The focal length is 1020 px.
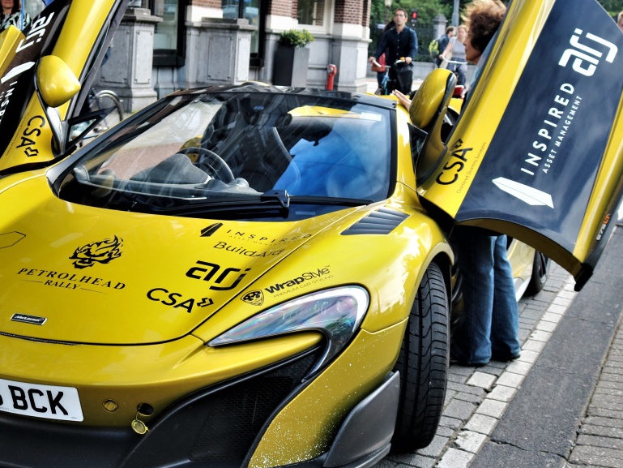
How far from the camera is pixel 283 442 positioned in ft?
10.3

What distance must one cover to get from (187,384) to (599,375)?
2.85 m

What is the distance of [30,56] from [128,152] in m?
1.33

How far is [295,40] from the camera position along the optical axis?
78.6 feet

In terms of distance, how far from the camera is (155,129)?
4.71 meters

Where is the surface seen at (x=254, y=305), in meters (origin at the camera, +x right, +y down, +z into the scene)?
(-0.18, 0.23, 3.25)

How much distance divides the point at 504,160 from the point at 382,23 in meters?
54.1

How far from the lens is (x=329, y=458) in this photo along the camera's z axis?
323cm

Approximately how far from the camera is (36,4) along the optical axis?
1438 centimetres

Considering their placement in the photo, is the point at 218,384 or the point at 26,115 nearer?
the point at 218,384

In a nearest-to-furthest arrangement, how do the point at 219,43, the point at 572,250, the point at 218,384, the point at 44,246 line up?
the point at 218,384, the point at 44,246, the point at 572,250, the point at 219,43

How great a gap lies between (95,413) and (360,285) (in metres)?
0.97

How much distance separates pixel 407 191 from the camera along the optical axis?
4.29 meters

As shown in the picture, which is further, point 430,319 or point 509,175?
point 509,175

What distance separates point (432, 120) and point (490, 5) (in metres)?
1.20

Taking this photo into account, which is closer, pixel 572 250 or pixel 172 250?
pixel 172 250

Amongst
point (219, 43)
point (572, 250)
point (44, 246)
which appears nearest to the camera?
point (44, 246)

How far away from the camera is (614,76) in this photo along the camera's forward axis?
15.5 feet

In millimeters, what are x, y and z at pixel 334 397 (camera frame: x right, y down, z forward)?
(74, 514, 3235)

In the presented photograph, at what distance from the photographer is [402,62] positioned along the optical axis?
14.1 m

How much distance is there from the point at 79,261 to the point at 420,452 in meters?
1.50

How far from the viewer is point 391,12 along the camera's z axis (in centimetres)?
5680

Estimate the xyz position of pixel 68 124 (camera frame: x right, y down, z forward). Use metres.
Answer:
(-1.28, -0.58, 5.31)
